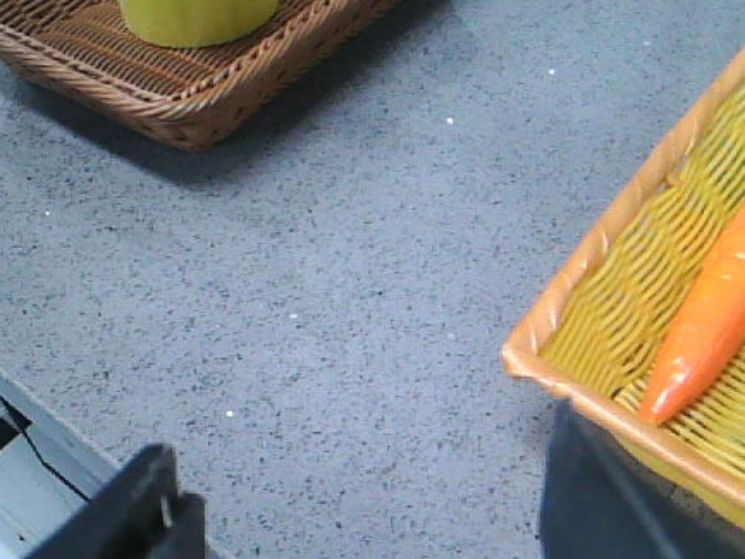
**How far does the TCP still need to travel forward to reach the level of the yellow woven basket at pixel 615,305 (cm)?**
About 24.3 cm.

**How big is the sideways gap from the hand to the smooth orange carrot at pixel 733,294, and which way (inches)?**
6.5 in right.

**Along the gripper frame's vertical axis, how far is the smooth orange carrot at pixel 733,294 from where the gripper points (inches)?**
2.9 in down.

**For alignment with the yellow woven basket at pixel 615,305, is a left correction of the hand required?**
No.

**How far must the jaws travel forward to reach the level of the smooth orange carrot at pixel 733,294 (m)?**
About 0.254 m.

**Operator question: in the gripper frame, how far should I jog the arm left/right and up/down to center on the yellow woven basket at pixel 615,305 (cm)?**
11.1 cm right, 7.4 cm down.

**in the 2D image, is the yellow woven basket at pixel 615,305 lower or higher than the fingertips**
Higher.

